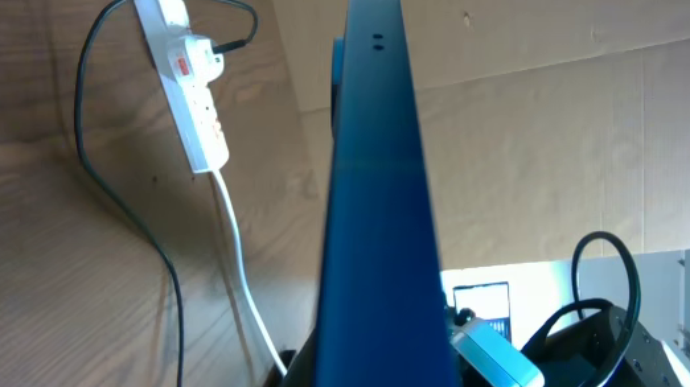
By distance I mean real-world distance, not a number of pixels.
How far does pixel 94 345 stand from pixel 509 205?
74.2 centimetres

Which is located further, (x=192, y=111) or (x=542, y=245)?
(x=542, y=245)

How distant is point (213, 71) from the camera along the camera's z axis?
48.0 centimetres

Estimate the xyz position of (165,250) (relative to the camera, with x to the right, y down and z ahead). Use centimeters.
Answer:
(-18.5, 5.9, 45.1)

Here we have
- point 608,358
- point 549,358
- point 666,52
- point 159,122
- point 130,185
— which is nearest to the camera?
point 608,358

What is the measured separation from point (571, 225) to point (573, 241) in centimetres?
3.6

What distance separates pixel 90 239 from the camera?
36.4 cm

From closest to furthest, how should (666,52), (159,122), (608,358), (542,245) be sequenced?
(608,358) < (159,122) < (666,52) < (542,245)

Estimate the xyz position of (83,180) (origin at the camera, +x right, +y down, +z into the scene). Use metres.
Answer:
(-0.219, -0.011, 0.367)

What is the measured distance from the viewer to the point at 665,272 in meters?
3.02

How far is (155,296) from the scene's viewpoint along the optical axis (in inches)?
16.83

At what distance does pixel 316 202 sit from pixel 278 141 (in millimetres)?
204

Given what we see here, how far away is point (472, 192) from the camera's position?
863 millimetres

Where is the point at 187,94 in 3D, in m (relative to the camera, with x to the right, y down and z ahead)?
(-0.175, -0.110, 0.482)

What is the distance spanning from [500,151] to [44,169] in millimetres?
726

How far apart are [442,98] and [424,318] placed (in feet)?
2.65

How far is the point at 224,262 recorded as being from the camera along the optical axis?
556 mm

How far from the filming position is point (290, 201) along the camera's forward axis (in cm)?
79.4

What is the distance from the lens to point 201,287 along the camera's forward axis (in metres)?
0.50

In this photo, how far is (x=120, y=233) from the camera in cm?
39.9

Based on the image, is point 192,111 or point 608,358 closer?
point 608,358

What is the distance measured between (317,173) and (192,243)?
19.03 inches

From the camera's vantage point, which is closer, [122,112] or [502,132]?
[122,112]
